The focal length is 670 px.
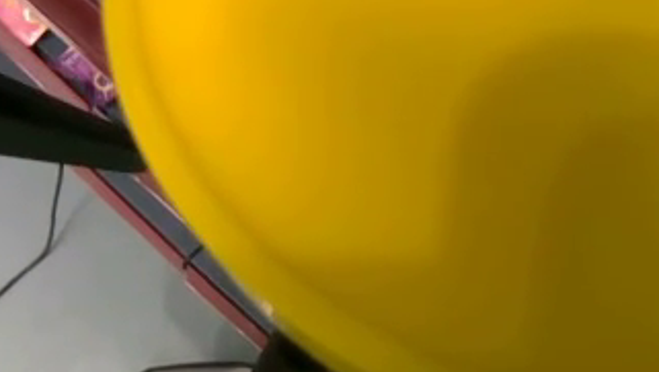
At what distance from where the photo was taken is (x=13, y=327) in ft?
4.31

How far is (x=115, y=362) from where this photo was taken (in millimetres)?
1252

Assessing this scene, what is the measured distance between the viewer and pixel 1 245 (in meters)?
1.38

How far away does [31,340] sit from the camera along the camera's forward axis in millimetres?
1299

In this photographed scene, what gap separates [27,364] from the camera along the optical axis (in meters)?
1.28

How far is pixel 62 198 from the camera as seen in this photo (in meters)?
1.38

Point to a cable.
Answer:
(7, 286)

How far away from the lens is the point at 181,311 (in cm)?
125.0
